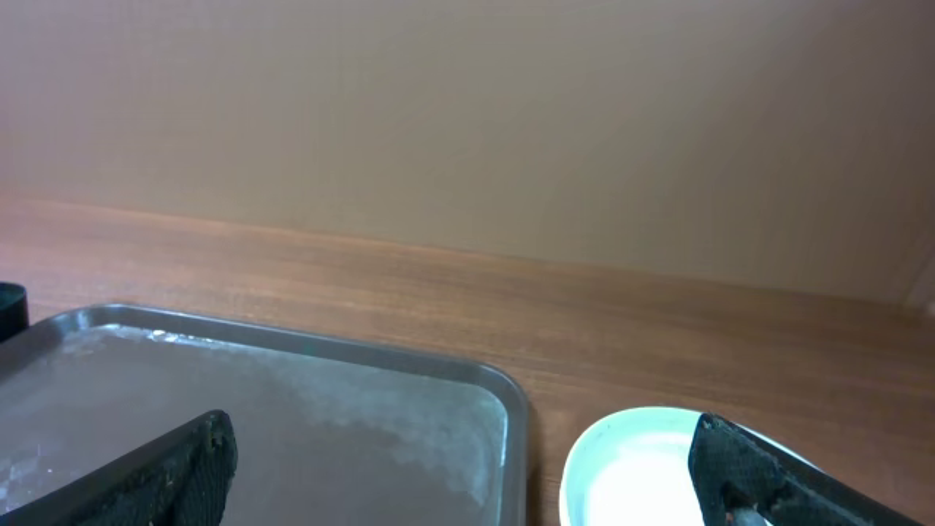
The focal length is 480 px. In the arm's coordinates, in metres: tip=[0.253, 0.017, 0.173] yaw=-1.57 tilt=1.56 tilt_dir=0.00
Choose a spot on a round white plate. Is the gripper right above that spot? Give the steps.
Round white plate: at (628, 475)
Going straight down, the gripper lands: below the picture
Offset right in the picture ≈ 0.125 m
Offset up in the picture ≈ 0.152 m
Picture right, in the arm's axes = (cos(yaw), sin(yaw)) = (cos(-1.57), sin(-1.57)) = (0.001, -1.000)
Picture up, in the arm's axes = (-sin(yaw), cos(yaw)) = (1.000, 0.001)
Move = offset right * picture right + offset up * picture up = 0.125 * (0.001, -1.000) + 0.152 * (1.000, 0.001) = (0.152, -0.125) m
Goal = tip + move = (0.253, 0.017) + (0.152, -0.125) = (0.405, -0.108) m
Length of the move = sqrt(0.152^2 + (-0.125)^2) = 0.197 m
Lined up (within 0.02 m)? 0.197 >= 0.02, so no
